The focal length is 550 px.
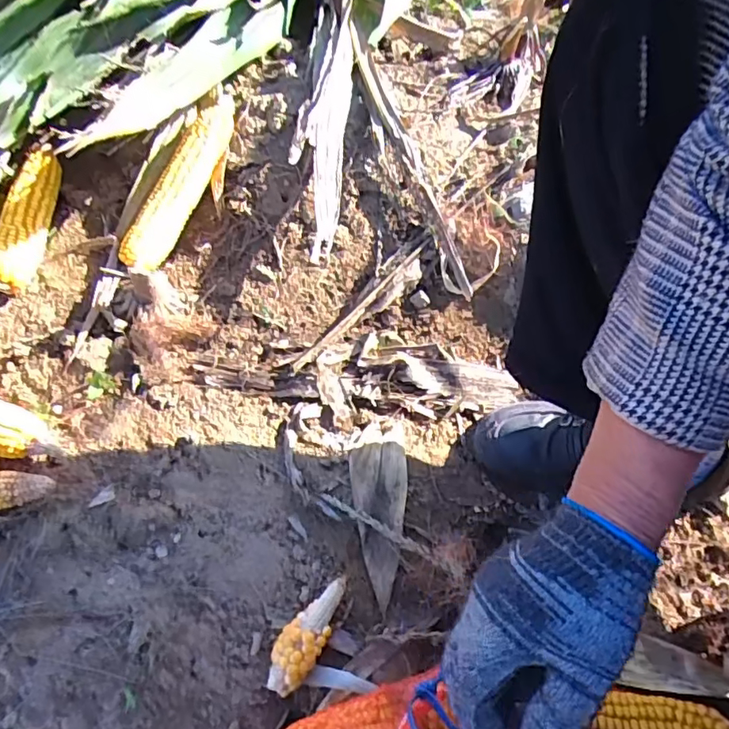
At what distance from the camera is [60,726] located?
451 mm

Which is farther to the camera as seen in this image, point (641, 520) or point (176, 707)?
point (176, 707)

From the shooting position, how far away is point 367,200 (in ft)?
2.31

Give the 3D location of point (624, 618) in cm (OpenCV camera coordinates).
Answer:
(13.2, 12.8, 27.9)

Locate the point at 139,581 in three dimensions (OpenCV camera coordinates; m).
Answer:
(-0.208, 0.200, 0.509)

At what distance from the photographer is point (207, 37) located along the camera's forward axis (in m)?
0.68

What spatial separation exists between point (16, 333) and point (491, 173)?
23.42 inches

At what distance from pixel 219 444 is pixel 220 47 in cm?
50.4

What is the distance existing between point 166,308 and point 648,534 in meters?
0.52

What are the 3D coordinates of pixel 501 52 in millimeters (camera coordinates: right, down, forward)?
(203, -459, 812)

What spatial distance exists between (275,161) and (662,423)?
1.829ft

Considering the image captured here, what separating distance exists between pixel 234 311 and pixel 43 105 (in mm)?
319

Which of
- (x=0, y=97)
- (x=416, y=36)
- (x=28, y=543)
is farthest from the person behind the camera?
(x=416, y=36)

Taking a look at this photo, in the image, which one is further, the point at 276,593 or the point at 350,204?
the point at 350,204

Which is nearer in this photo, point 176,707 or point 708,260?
point 708,260

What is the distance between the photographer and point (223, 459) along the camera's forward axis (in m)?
0.57

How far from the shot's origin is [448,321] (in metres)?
0.65

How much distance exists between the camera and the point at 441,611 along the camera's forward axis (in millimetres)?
492

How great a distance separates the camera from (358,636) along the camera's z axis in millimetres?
488

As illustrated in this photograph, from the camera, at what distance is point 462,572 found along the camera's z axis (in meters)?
0.50

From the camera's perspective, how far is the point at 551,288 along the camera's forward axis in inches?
17.45

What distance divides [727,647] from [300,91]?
29.56 inches

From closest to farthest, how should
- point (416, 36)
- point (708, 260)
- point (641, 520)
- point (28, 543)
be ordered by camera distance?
point (708, 260) < point (641, 520) < point (28, 543) < point (416, 36)
